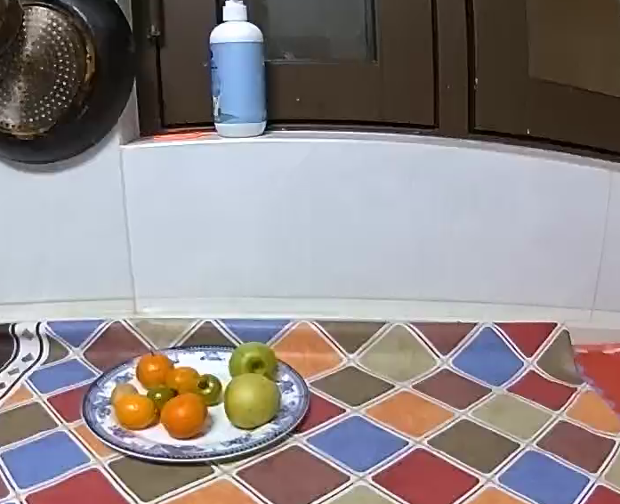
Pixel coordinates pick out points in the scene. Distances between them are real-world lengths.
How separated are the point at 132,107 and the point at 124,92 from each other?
5.6 centimetres

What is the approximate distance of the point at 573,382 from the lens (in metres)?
0.575

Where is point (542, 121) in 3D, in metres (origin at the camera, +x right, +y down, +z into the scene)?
(0.306, -0.183, 0.666)

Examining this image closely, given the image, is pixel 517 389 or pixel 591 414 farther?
pixel 517 389

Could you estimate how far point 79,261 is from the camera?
2.039 feet

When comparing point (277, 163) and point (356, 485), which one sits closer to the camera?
point (356, 485)

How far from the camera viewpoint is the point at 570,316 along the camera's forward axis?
66.2cm

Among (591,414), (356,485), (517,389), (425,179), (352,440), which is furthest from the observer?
(425,179)

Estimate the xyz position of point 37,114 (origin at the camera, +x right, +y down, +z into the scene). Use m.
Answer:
(-0.284, -0.163, 0.533)

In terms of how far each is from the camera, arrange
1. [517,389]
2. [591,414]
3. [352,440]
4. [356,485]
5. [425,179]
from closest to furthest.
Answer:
1. [356,485]
2. [352,440]
3. [591,414]
4. [517,389]
5. [425,179]

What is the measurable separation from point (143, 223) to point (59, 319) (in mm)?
163

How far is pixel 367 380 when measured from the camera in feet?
1.880

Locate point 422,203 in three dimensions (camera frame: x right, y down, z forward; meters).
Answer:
(0.130, -0.059, 0.622)

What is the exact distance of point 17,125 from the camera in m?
0.535

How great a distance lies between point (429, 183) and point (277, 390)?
0.295m

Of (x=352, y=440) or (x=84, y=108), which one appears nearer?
(x=352, y=440)

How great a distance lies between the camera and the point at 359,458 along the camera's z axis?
0.436m

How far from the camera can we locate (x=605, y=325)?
66.0 centimetres

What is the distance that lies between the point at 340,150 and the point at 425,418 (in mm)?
297

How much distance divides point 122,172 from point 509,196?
0.446 meters

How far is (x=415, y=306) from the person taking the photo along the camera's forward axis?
2.129ft

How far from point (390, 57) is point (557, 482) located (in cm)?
49.9

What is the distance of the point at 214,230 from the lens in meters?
0.621
